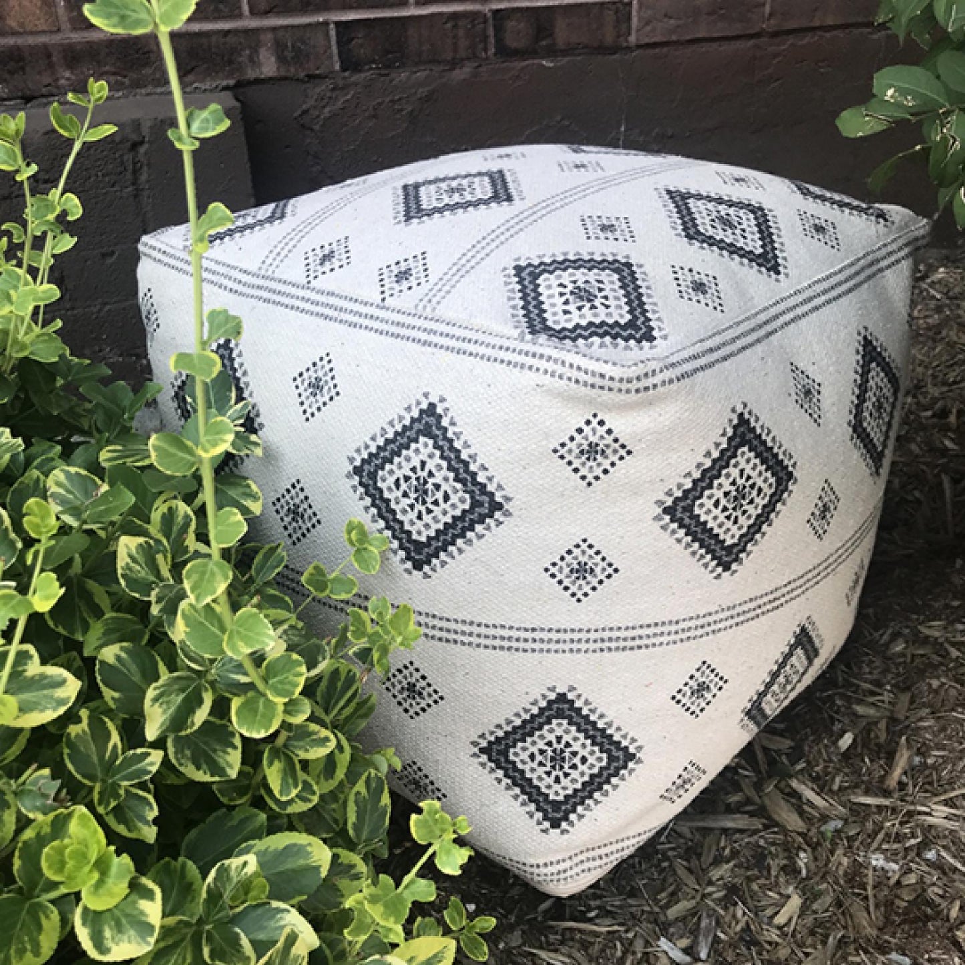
**distance camera the green leaf at column 290, row 863
(Unit: inches) Digits only.**
37.1

**Estimate the ivory pouf cover's real width, not how big it looks in the image. (Unit: inches) Digits only.**
21.1

**So how long's the red brick at column 410, row 39 (inches)? Digits only.**
7.3

**Give the depth of the ivory pouf cover relative to the camera. (Unit: inches) Digits only.**
45.2

**Using depth, how far is the red brick at column 410, row 39 from the green leaf at column 290, row 863 (inches)? Digits only.**
50.3

